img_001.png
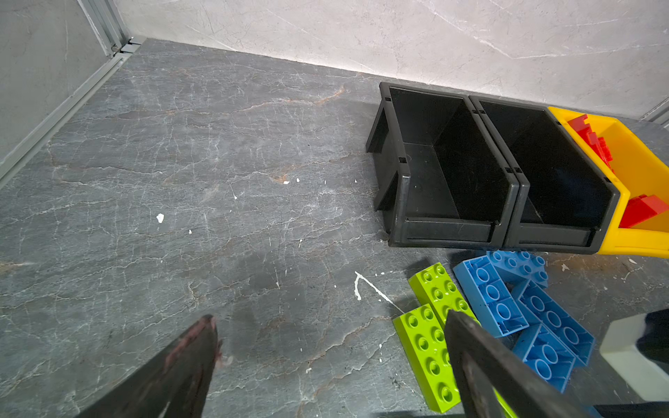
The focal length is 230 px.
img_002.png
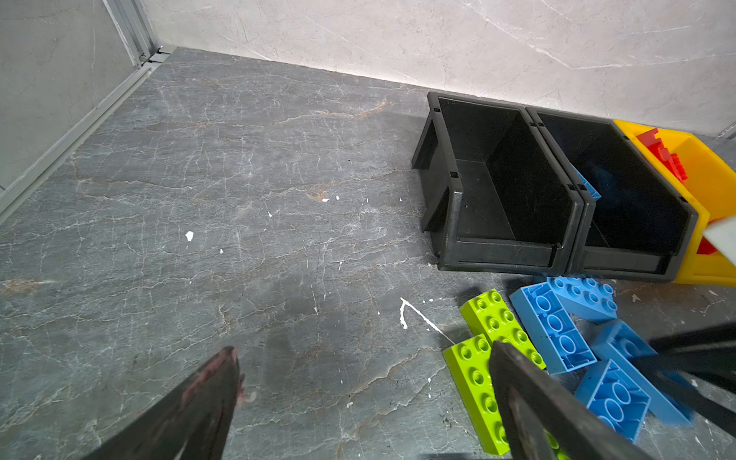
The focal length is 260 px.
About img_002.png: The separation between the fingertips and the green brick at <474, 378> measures 5.2 in.
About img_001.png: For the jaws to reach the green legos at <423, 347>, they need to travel 2.9 in to the right, 3.8 in down and 2.2 in forward.
